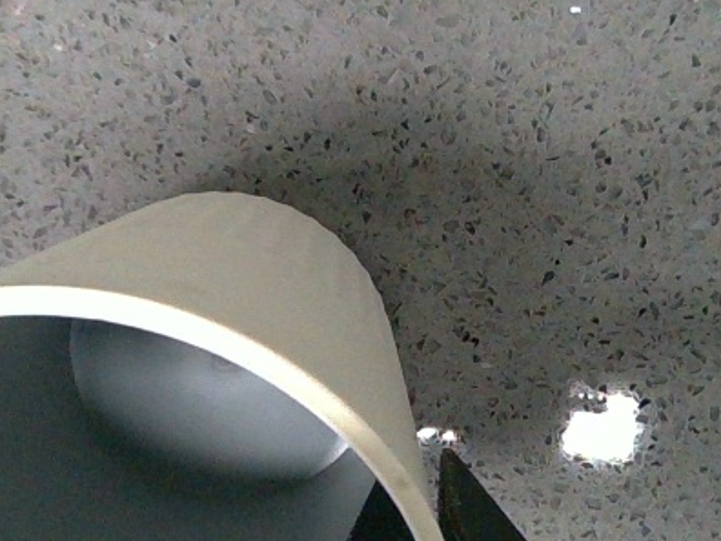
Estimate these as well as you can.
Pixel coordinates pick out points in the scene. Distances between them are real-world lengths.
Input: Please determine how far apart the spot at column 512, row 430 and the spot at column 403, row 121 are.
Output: 7.3 cm
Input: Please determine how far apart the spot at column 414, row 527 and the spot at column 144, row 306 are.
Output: 3.4 cm
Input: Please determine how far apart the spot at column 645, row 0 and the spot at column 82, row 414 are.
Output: 14.8 cm
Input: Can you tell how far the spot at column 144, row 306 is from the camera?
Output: 6.5 cm
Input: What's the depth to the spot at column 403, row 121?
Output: 16.0 cm
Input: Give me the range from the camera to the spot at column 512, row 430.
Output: 16.3 cm
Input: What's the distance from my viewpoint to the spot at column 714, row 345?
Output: 15.5 cm
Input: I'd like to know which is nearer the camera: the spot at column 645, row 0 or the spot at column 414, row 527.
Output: The spot at column 414, row 527
